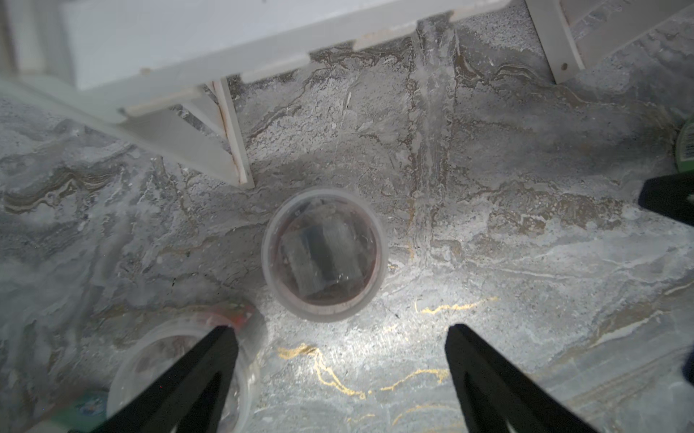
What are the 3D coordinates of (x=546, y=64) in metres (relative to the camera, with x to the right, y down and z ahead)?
(0.181, -0.115, 0.214)

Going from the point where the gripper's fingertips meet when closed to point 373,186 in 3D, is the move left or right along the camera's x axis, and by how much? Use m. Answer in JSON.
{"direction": "right", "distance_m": 0.025}

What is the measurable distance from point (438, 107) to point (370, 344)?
0.622 feet

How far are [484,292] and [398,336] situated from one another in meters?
0.077

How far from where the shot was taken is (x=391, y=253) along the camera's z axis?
195 mm

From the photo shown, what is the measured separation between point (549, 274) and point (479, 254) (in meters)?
0.061

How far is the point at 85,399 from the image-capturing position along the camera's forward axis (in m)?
0.166

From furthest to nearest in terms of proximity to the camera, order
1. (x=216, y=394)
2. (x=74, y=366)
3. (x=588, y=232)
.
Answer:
1. (x=588, y=232)
2. (x=74, y=366)
3. (x=216, y=394)

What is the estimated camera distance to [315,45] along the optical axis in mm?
60

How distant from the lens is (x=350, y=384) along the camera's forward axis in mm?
186

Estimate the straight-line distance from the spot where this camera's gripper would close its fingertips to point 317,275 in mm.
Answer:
44

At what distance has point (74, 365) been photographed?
17.7cm

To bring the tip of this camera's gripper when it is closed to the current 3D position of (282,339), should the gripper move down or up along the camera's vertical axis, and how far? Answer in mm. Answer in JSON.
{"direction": "down", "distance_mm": 47}

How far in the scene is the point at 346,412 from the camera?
7.28 inches

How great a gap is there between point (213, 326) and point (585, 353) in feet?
0.912

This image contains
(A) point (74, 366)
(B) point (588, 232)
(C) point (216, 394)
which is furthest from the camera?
(B) point (588, 232)

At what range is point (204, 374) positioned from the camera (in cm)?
7.7

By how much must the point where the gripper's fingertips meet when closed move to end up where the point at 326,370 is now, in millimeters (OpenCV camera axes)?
(-12, 70, 91)

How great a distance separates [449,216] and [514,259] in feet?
0.208

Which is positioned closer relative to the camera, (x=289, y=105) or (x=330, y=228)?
(x=330, y=228)

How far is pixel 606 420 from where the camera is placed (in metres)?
0.193

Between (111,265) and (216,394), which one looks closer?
(216,394)

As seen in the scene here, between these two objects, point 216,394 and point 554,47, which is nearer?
point 216,394

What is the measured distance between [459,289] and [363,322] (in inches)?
3.20

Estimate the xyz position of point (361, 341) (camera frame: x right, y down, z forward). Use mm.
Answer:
(15, 101, 189)

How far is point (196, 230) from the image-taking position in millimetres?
189

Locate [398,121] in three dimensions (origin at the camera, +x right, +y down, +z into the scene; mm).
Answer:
(47, -64, 203)
